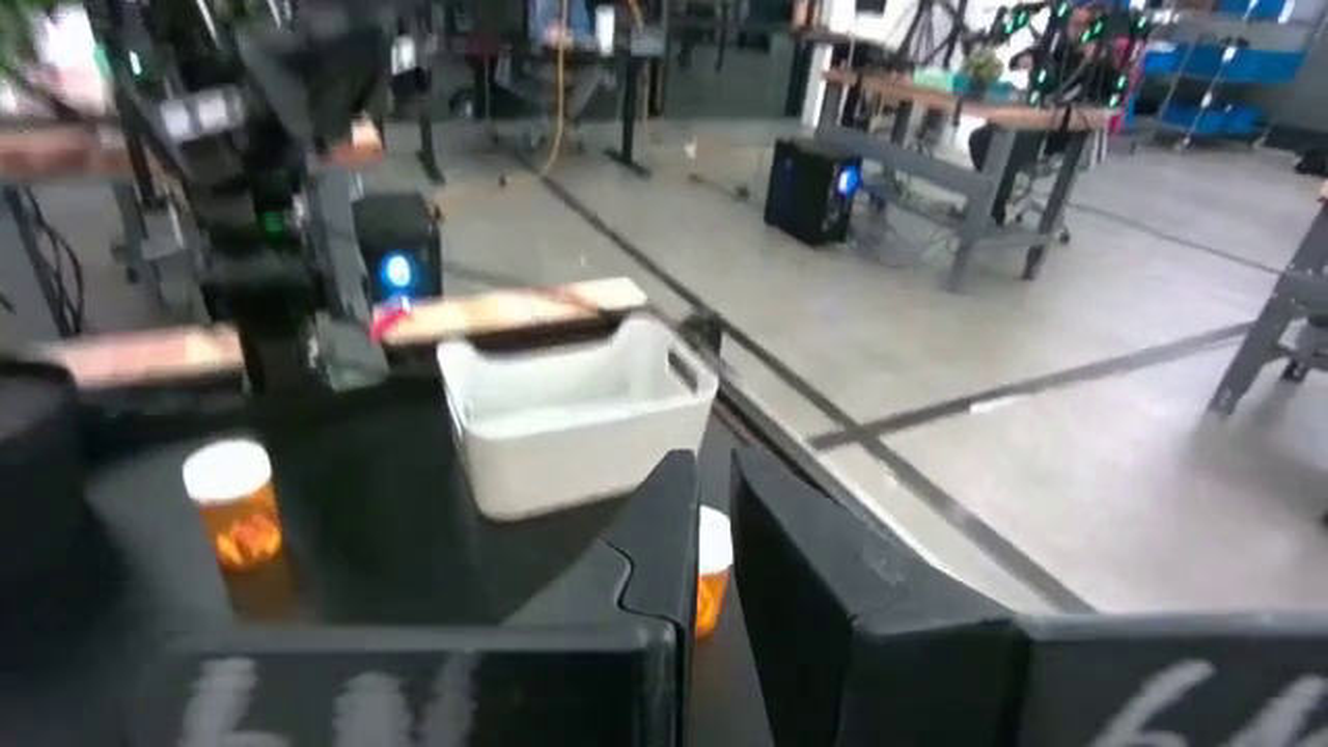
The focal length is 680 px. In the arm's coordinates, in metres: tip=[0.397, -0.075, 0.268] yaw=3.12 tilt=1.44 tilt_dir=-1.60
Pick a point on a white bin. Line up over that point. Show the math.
White bin: pixel (550, 436)
Spot straight below the gripper: below the picture
Error right in the picture: about -0.067 m
Error up in the picture: about 0.299 m
Picture right, in the arm's axes = (cos(yaw), sin(yaw)) = (cos(3.12), sin(3.12)) = (-1.000, 0.022)
Picture up, in the arm's axes = (-sin(yaw), cos(yaw)) = (-0.022, -1.000)
Move = error right * picture right + error up * picture up = -0.067 * (-1.000, 0.022) + 0.299 * (-0.022, -1.000) = (0.060, -0.300) m
Target = tip + move = (0.397, -0.075) + (0.060, -0.300) = (0.457, -0.375) m
Length of the move = sqrt(0.060^2 + (-0.300)^2) = 0.306 m
Already lined up (within 0.02 m)? 0.306 >= 0.02, so no
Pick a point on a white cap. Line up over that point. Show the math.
White cap: pixel (229, 467)
Spot straight below the gripper: below the picture
Error right in the picture: about -0.262 m
Error up in the picture: about 0.253 m
Picture right, in the arm's axes = (cos(yaw), sin(yaw)) = (cos(3.12), sin(3.12)) = (-1.000, 0.022)
Picture up, in the arm's axes = (-sin(yaw), cos(yaw)) = (-0.022, -1.000)
Move = error right * picture right + error up * picture up = -0.262 * (-1.000, 0.022) + 0.253 * (-0.022, -1.000) = (0.256, -0.259) m
Target = tip + move = (0.397, -0.075) + (0.256, -0.259) = (0.653, -0.334) m
Length of the move = sqrt(0.256^2 + (-0.259)^2) = 0.364 m
Already lined up (within 0.02 m)? 0.364 >= 0.02, so no
